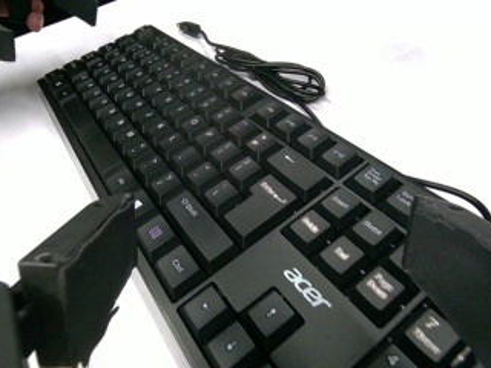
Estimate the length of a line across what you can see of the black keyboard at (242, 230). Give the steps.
True span ≈ 12.7 cm
Edges: (146, 282), (375, 159)
Apparent span = √((375 − 146)² + (282 − 159)²) = 260 px
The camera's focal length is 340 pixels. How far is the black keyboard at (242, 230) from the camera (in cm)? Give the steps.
Depth = focal length × true span ÷ apparent span = 340 × 12.7 ÷ 260 = 16.6 cm
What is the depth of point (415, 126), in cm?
20.4
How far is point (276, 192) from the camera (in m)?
0.17
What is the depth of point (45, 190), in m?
0.23
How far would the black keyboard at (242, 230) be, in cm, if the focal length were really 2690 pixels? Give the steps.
Depth = focal length × true span ÷ apparent span = 2690 × 12.7 ÷ 260 = 131.4 cm
